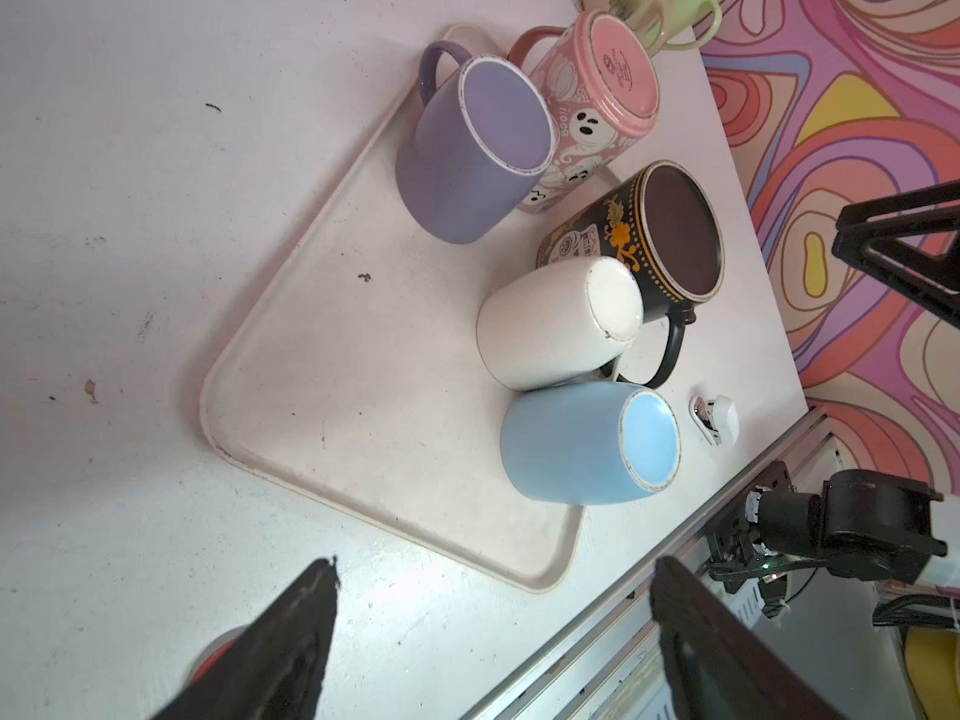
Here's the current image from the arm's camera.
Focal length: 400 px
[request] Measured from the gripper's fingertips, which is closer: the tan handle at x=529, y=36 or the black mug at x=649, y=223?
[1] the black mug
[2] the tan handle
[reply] 1
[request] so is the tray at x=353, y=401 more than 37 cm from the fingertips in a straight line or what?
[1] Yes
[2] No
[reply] 2
